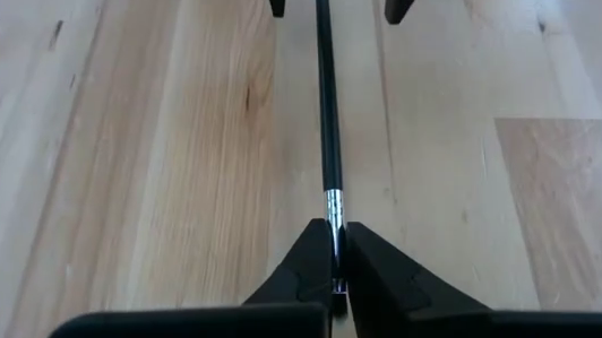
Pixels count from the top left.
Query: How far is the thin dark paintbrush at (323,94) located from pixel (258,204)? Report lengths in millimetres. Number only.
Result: 51
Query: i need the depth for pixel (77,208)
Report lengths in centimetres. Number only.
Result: 13
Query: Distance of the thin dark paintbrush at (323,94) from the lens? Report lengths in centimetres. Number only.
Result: 14
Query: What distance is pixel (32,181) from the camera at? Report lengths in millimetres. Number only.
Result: 130
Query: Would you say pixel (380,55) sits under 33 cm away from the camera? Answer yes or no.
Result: Yes.
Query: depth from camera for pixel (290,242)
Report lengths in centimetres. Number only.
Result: 12
